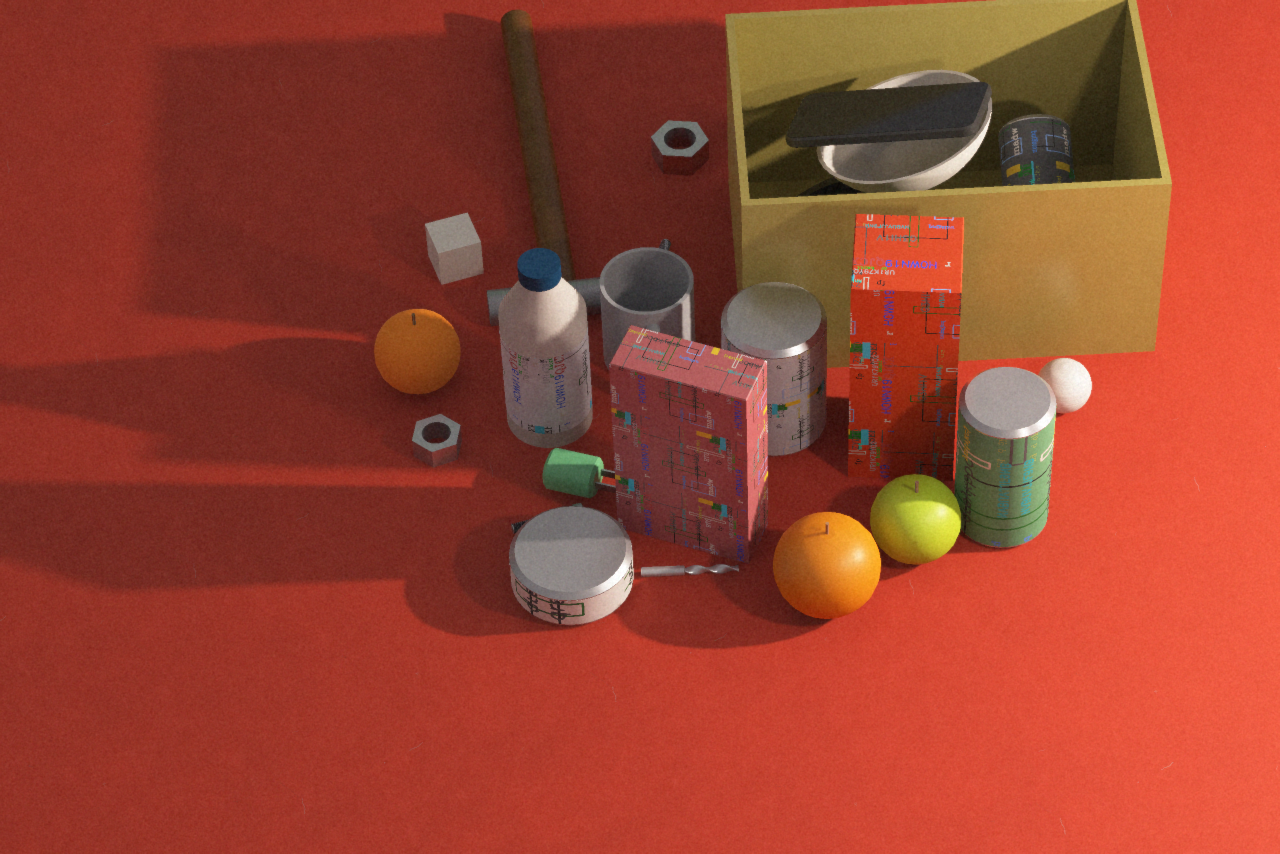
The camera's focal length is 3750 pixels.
3D distance between the surface at (781, 321) and the box at (904, 345):
0.10 m.
the surface at (1102, 113) distance from lens:
2.82 m.
the surface at (441, 167) depth (from camera):
2.89 m.
the mug at (646, 296) z distance from camera:
2.75 m.
the box at (904, 345) observed depth:
2.56 m.
camera range to the surface at (939, 124):
2.66 m.
